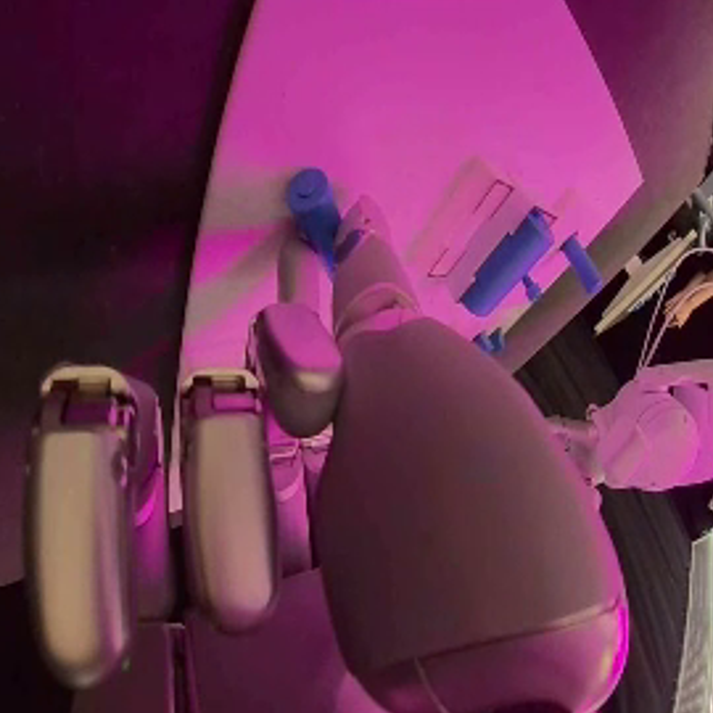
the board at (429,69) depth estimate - 0.10 m
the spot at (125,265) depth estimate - 0.10 m
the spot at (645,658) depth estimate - 1.13 m
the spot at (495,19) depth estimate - 0.10 m
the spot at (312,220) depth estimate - 0.11 m
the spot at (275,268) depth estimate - 0.14 m
